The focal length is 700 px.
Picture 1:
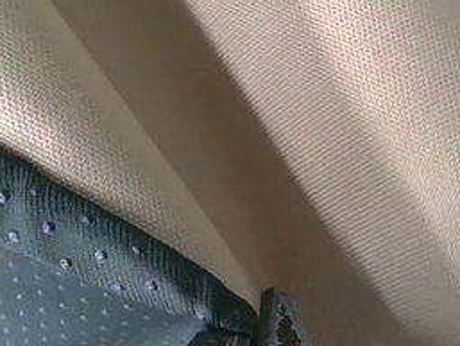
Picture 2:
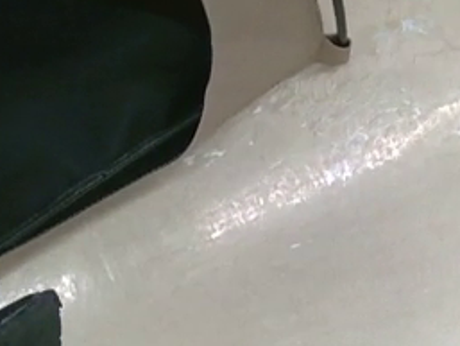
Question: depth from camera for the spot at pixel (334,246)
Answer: 43.1 centimeters.

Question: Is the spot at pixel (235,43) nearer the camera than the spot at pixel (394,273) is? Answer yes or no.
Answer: Yes.

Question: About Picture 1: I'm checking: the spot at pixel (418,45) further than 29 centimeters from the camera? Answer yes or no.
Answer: No.

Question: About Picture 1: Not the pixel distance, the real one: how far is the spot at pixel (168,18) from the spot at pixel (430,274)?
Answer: 8.6 centimeters.

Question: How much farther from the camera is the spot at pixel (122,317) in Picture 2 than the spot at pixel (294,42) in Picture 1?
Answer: 25.4 centimeters.

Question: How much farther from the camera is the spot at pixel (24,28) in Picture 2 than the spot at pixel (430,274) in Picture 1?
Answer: 27.5 centimeters.

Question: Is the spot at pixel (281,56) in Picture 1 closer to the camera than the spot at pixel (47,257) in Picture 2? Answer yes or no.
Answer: Yes.

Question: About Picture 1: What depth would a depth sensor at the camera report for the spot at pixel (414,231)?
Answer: 15.4 centimeters.

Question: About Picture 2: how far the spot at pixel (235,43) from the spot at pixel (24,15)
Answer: 15.4 centimeters.

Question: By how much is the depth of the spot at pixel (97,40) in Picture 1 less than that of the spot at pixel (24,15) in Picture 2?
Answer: 26.6 centimeters.

